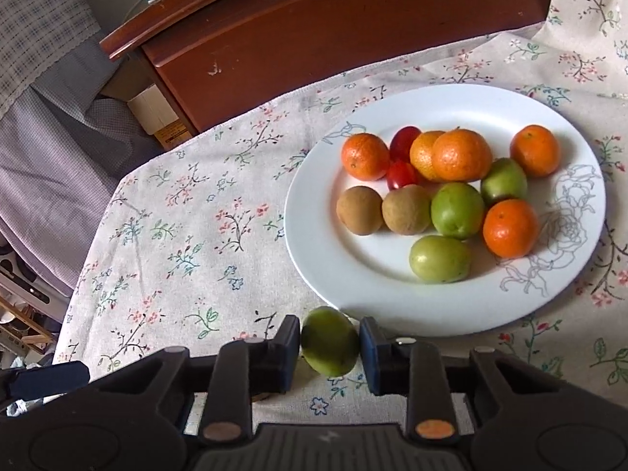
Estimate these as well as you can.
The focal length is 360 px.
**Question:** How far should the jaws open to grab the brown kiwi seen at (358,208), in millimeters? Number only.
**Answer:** 26

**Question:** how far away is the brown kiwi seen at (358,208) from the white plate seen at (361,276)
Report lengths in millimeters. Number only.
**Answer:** 38

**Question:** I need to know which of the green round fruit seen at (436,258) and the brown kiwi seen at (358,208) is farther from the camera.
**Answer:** brown kiwi

